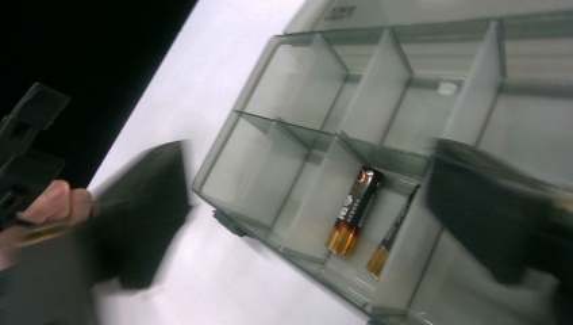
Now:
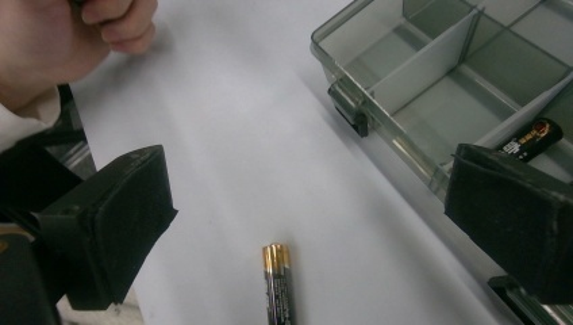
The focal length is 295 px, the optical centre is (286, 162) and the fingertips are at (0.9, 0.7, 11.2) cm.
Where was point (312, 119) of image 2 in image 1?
[231, 242]
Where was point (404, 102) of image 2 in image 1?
[284, 195]
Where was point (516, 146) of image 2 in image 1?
[350, 198]
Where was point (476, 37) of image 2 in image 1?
[299, 133]
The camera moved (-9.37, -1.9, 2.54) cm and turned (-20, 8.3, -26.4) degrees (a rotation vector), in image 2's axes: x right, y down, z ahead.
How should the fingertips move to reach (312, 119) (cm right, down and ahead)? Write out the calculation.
Same point in image 1: (231, 242)
Lens distortion: small
With the camera's turn undone = (231, 242) rotated by (20, -8.3, 26.4) degrees = (180, 98)
Parallax in x = 180 - 312 = -132 px
Pixels from centre = 180 - 286 = -106 px
Depth = (focal length * move right - pixels from centre * move ahead) / parallax = (295 * (-9.37) - (-106) * 2.54) / (-132) = (-2764.15 - (-269.24)) / (-132) = -2494.91 / (-132) = 18.9 cm
Right of the camera = (x - centre x) * depth / focal length = (312 - 286) * 18.9 / 295 = 1.7 cm
Down from the camera = (y - centre y) * depth / focal length = (119 - 162) * 18.9 / 295 = -2.8 cm
Offset = (right, down, depth) - fingertips = (1.7, -2.8, 18.9) - (0.9, 0.7, 11.2) = (0.8, -3.5, 7.7) cm
Between the fingers? no
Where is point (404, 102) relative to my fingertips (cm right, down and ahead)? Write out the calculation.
Same point in image 1: (284, 195)
Lens distortion: small
With the camera's turn undone = (284, 195) rotated by (20, -8.3, 26.4) degrees = (251, 79)
Parallax in x = 251 - 404 = -153 px
Pixels from centre = 251 - 286 = -35 px
Depth = (focal length * move right - pixels from centre * move ahead) / parallax = (295 * (-9.37) - (-35) * 2.54) / (-153) = (-2764.15 - (-88.9)) / (-153) = -2675.25 / (-153) = 17.5 cm
Right of the camera = (x - centre x) * depth / focal length = (404 - 286) * 17.5 / 295 = 7.0 cm
Down from the camera = (y - centre y) * depth / focal length = (102 - 162) * 17.5 / 295 = -3.6 cm
Offset = (right, down, depth) - fingertips = (7.0, -3.6, 17.5) - (0.9, 0.7, 11.2) = (6.1, -4.3, 6.3) cm
Between the fingers? no
